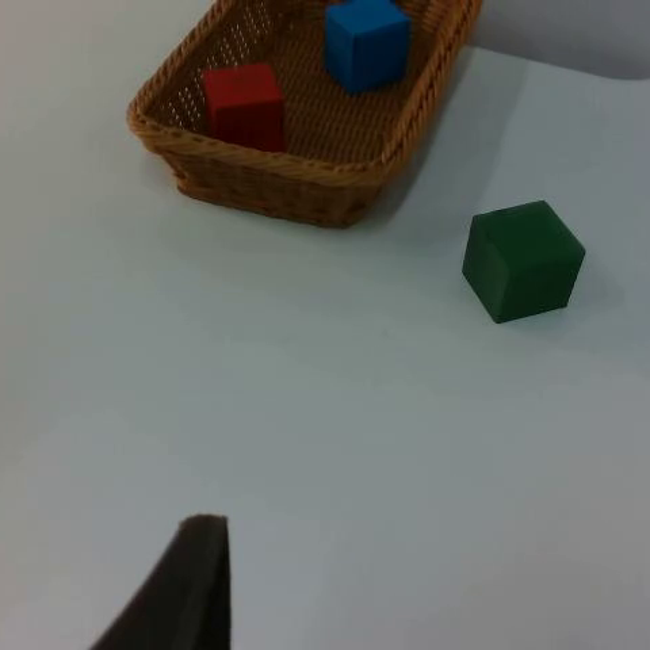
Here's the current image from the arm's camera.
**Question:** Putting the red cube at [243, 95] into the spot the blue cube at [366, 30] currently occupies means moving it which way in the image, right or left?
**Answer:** right

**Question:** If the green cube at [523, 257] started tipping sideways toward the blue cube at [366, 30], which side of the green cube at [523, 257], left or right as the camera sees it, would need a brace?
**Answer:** left

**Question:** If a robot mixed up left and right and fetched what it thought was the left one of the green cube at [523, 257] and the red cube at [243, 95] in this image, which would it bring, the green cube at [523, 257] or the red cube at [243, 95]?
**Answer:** the green cube

